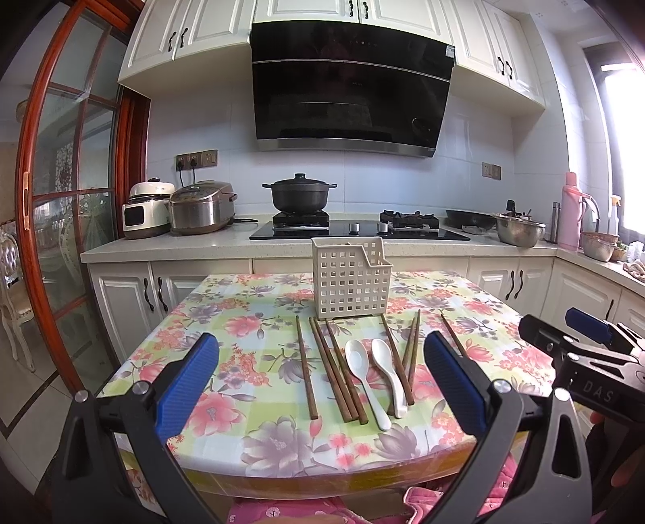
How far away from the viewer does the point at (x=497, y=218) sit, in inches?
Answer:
32.3 in
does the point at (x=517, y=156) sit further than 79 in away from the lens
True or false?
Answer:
False
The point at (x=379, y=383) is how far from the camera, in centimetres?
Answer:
30.4 cm
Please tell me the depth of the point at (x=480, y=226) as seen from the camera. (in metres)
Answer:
1.073 m
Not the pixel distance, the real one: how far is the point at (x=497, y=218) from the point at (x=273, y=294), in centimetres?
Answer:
90.5 cm
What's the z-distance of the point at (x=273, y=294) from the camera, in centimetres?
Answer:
59.8 cm
